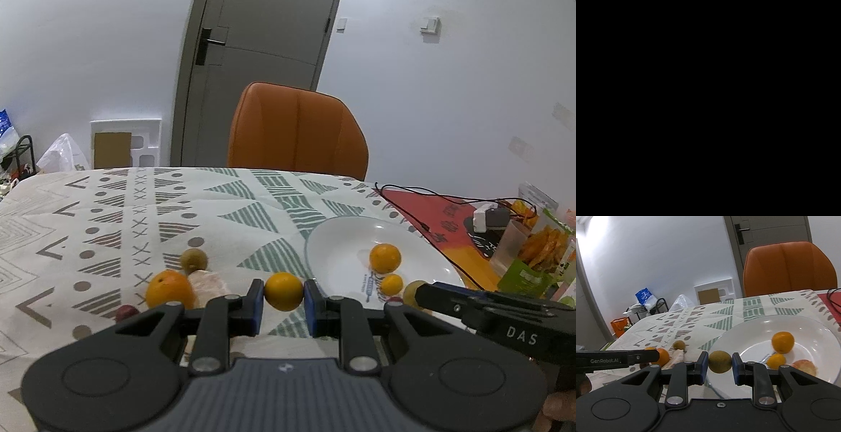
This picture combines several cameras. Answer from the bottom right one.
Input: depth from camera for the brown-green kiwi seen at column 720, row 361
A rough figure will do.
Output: 13 centimeters
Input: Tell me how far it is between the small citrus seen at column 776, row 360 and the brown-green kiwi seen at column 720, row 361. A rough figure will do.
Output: 12 centimeters
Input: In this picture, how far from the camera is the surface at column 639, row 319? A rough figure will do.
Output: 225 centimeters
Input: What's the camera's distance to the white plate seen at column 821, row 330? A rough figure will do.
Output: 21 centimeters
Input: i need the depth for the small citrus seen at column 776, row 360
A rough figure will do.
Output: 21 centimeters
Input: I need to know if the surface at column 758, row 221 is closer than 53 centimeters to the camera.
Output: No
